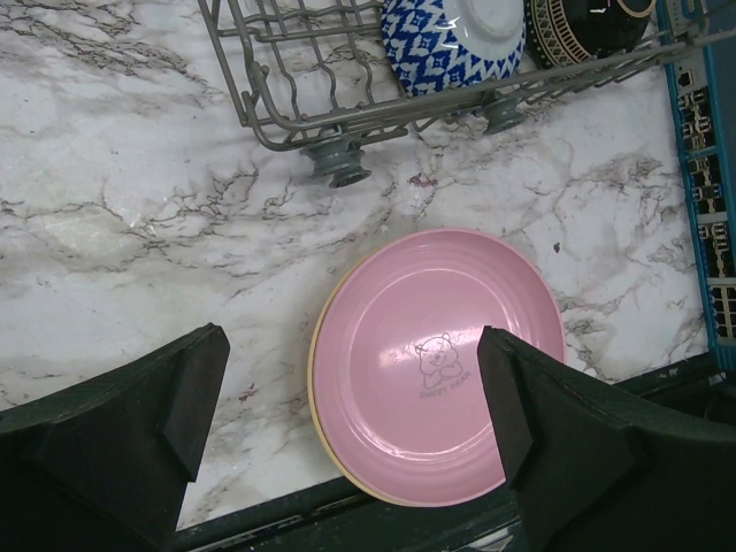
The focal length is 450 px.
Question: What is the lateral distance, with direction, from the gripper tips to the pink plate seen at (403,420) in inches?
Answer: 1.2 to the right

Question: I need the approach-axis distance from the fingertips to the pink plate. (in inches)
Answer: 2.1

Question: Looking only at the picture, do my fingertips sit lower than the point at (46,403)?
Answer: no

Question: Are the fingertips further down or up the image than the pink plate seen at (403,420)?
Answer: up

